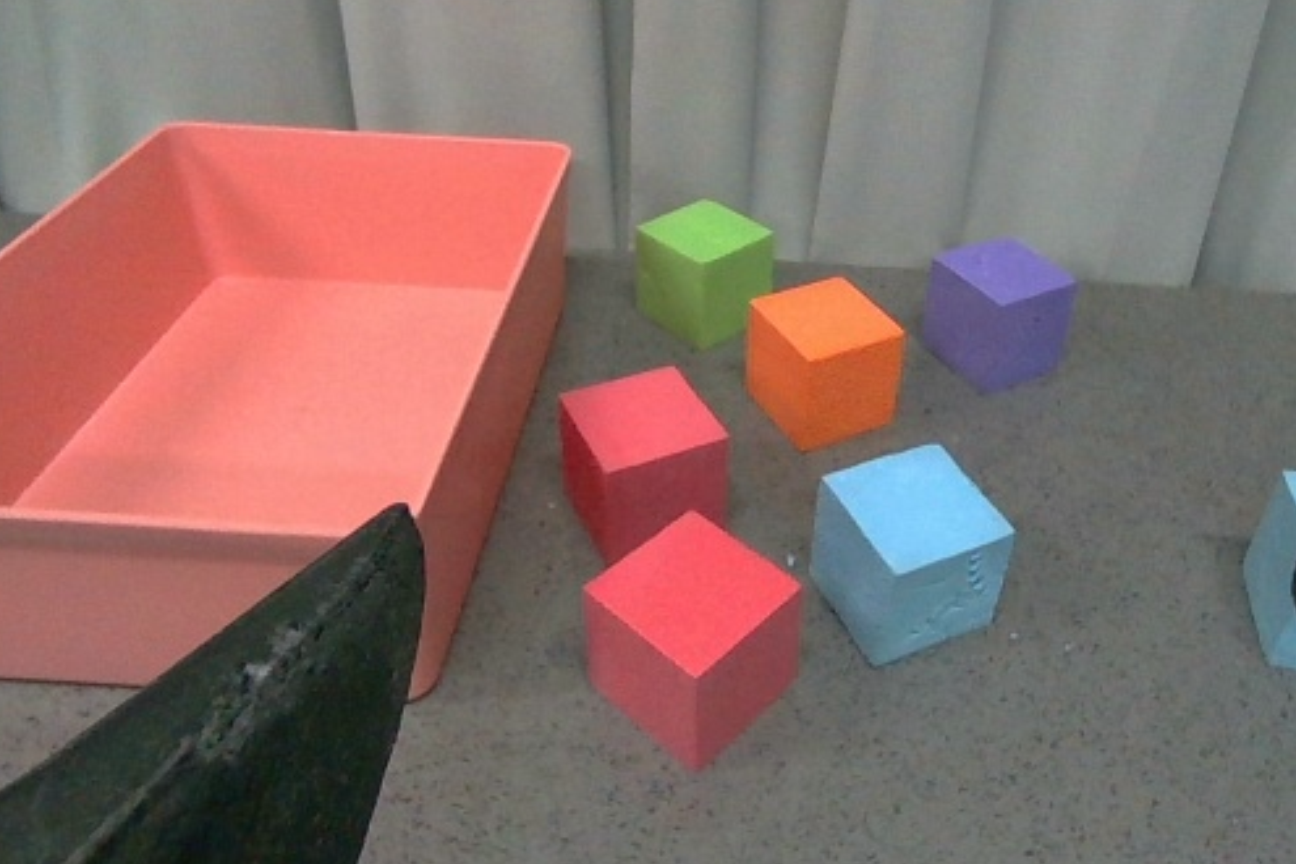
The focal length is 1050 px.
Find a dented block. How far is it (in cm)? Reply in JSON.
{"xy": [695, 621], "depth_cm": 37.6}
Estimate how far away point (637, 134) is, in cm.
67.5
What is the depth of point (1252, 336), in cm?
67.9
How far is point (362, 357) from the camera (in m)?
0.604
